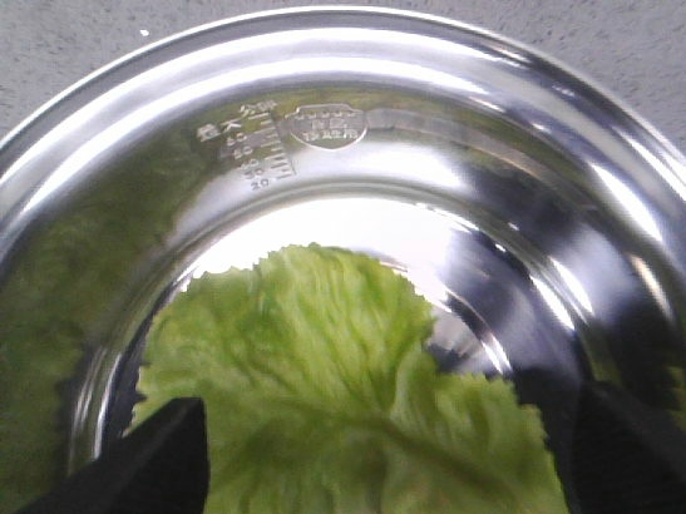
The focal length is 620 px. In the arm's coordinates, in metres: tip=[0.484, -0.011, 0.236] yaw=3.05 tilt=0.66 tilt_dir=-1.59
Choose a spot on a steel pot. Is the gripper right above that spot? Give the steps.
Steel pot: pixel (502, 139)
Spot straight below the gripper: (394, 439)
Gap right in the picture ~ 0.035 m
Gap up in the picture ~ 0.093 m
Picture right, in the arm's axes = (cos(yaw), sin(yaw)) = (cos(3.05), sin(3.05)) = (-0.996, 0.091)
Picture up, in the arm's axes = (-sin(yaw), cos(yaw)) = (-0.091, -0.996)
Move = gap right * picture right + gap up * picture up = 0.035 * (-0.996, 0.091) + 0.093 * (-0.091, -0.996) = (-0.043, -0.089) m
Target = tip + move = (0.484, -0.011) + (-0.043, -0.089) = (0.441, -0.100) m
Distance to move = sqrt((-0.043)**2 + (-0.089)**2) = 0.099 m
Lined up (within 0.02 m)? 0.099 >= 0.02, so no
